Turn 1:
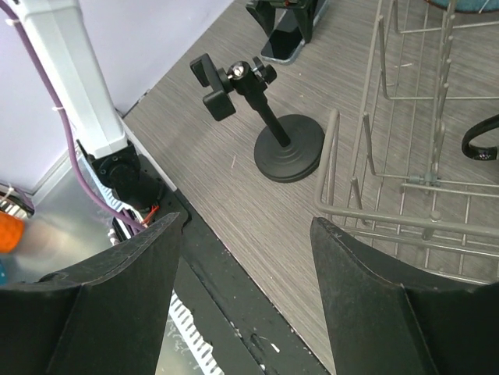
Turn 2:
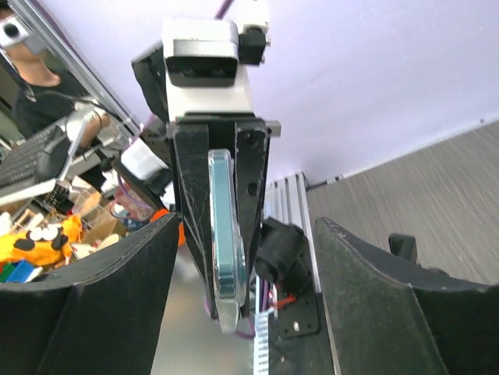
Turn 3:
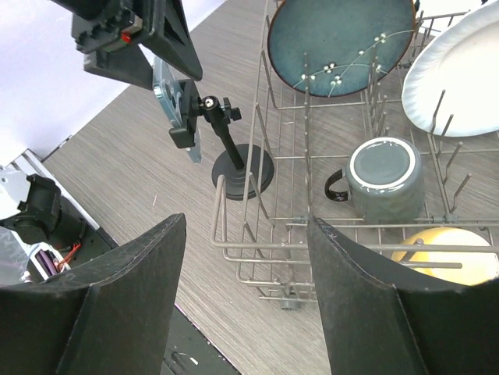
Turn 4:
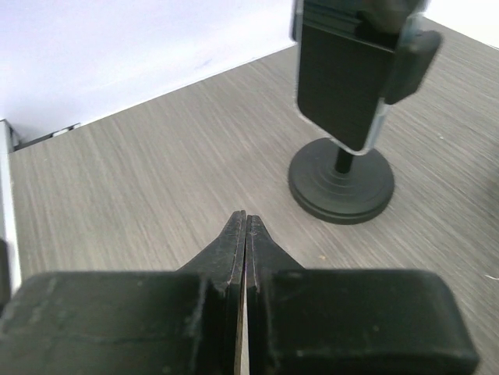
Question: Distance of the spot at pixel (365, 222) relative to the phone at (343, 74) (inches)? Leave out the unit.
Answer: 6.5

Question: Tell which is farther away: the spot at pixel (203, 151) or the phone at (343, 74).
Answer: spot at pixel (203, 151)

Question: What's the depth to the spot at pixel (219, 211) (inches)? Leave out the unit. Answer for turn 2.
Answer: 5.2

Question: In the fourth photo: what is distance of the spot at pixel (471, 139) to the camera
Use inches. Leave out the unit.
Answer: 14.3

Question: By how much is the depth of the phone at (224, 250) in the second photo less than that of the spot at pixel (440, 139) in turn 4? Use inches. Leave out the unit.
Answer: 9.4

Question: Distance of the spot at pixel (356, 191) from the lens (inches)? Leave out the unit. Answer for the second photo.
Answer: 25.5

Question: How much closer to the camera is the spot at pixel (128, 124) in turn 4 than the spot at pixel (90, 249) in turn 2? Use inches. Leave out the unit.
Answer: 67.7

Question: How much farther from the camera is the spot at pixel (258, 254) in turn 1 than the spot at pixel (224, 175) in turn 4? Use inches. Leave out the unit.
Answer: 3.0

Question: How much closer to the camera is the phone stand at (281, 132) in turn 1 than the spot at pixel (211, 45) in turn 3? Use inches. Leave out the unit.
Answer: 13.2

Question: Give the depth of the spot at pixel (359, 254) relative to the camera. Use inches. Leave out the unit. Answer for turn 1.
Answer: 3.7

